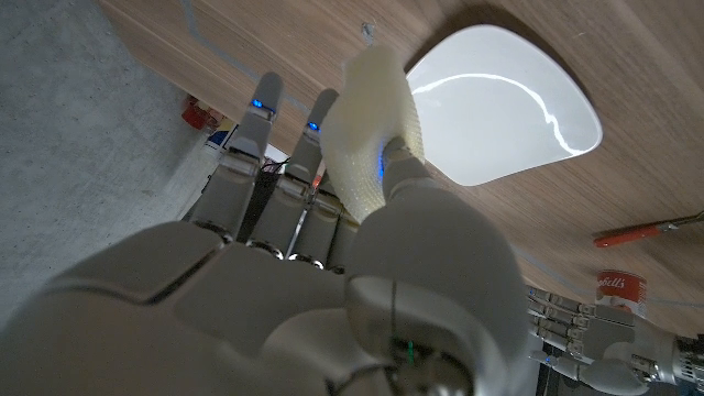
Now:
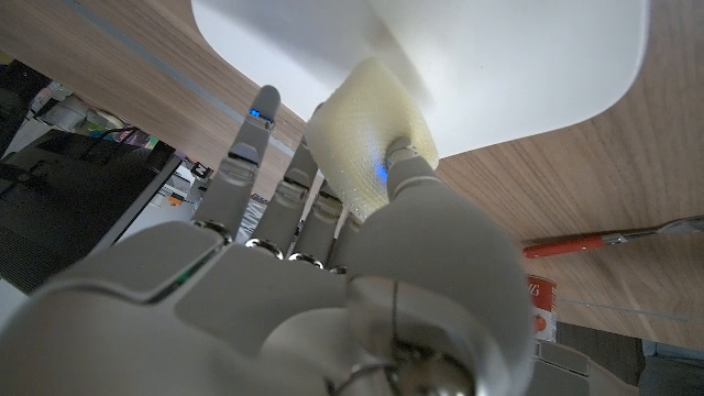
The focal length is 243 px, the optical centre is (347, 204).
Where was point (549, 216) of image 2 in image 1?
[606, 210]
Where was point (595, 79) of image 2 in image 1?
[584, 135]
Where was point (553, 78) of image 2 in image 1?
[564, 135]
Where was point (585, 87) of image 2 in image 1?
[581, 138]
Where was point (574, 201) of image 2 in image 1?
[620, 198]
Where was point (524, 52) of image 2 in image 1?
[545, 125]
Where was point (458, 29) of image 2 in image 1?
[511, 118]
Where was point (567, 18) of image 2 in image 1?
[560, 115]
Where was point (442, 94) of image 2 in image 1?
[507, 142]
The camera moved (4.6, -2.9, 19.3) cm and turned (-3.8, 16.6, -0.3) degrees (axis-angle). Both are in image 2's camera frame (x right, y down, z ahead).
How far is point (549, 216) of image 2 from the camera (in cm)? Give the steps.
In image 1: (606, 210)
Lens distortion: small
Corrected for the turn = (606, 210) rotated by (3.8, -16.6, 0.3) degrees = (489, 195)
Disparity in x = 489 − 549 = -60 px
Pixels from centre = 489 − 347 = 142 px
Depth = (focal length × move right − pixels from centre × move ahead) ÷ disparity = (243 × 4.6 − 142 × 19.3) ÷ (-60) = (1117.8 − 2740.6) ÷ (-60) = -1622.8 ÷ (-60) = 27.0 cm
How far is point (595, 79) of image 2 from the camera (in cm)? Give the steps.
In image 1: (584, 135)
Lens distortion: small, but non-square pixels can throw off triangulation
Depth by eye ≈ 11.7 cm
